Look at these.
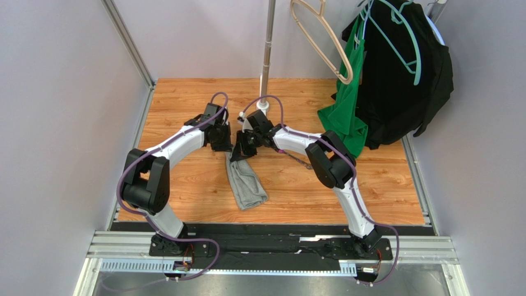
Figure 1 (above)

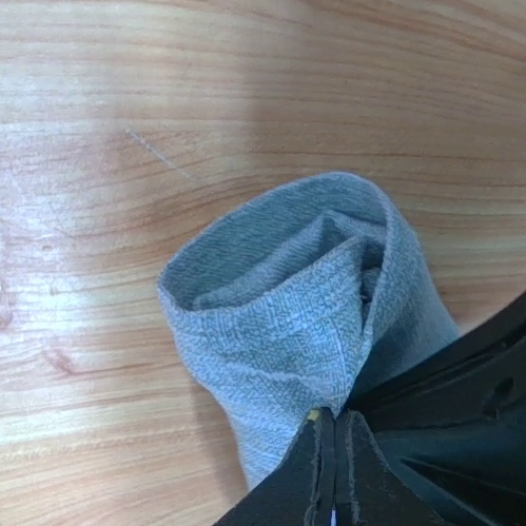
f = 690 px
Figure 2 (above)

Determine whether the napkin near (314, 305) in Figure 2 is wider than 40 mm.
Yes.
